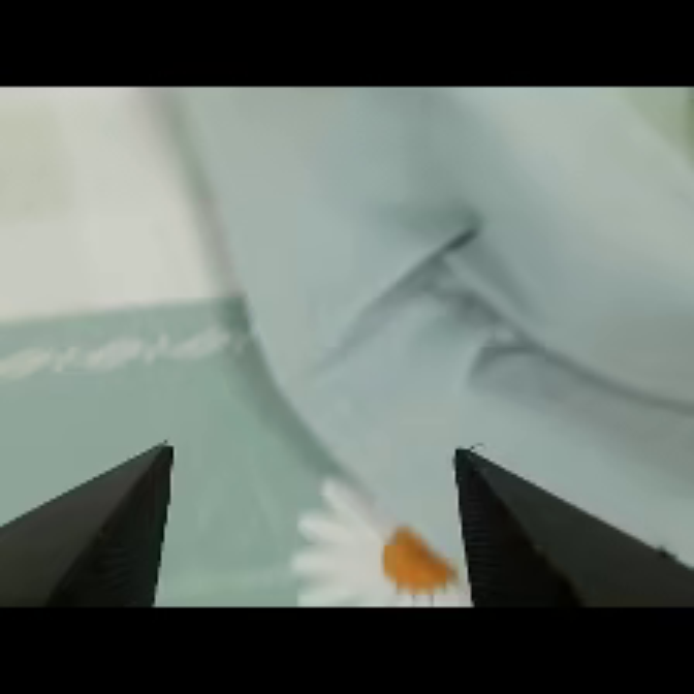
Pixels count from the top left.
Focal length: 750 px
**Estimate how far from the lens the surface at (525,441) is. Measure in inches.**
12.4 in.

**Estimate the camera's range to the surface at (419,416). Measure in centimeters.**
30.6 cm.

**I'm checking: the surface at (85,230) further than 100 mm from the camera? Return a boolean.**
True

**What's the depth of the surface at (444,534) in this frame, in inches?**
12.7 in.

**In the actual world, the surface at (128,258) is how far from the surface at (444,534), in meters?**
0.175 m.

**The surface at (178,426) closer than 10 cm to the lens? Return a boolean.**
False

